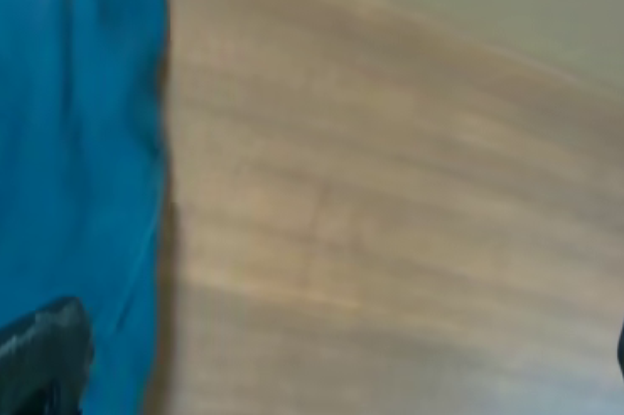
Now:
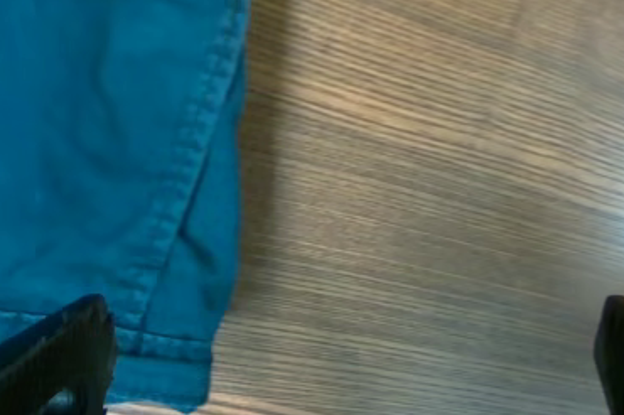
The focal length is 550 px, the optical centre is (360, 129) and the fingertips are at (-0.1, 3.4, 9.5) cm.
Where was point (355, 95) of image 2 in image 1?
[223, 272]
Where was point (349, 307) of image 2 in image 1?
out of view
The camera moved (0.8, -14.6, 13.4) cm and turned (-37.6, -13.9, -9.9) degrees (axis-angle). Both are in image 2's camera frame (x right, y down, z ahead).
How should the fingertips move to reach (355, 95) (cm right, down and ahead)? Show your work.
Same point in image 1: (223, 272)
Lens distortion: small
Without the rotation = (223, 272) rotated by (37.6, 13.9, 9.9) degrees = (369, -119)
Disparity in y = -119 - 95 = -214 px
Pixels from centre = -119 - 129 = -248 px
Depth = (focal length × move down - pixels from centre × move ahead) / disparity = (550 × (-14.6) - (-248) × 13.4) / (-214) = (-8030 - (-3323.2)) / (-214) = -4706.8 / (-214) = 22.0 cm
Right of the camera = (x - centre x) × depth / focal length = (355 - 360) × 22.0 / 550 = -0.2 cm
Down from the camera = (y - centre y) × depth / focal length = (95 - 129) × 22.0 / 550 = -1.4 cm
From the fingertips = (right, down, depth) - fingertips = (-0.2, -1.4, 22.0) - (-0.1, 3.4, 9.5) = (-0.1, -4.8, 12.5) cm
Between the fingers? no
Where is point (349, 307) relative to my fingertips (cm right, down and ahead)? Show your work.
Same point in image 1: out of view, so can't triangulate
Depth ≈ 22.8 cm
Right of the camera = (x - centre x) × depth / focal length = (349 - 360) × 22.8 / 550 = -0.5 cm
Down from the camera = (y - centre y) × depth / focal length = (307 - 129) × 22.8 / 550 = 7.4 cm
From the fingertips = (right, down, depth) - fingertips = (-0.5, 7.4, 22.8) - (-0.1, 3.4, 9.5) = (-0.4, 4.0, 13.3) cm
Between the fingers? no
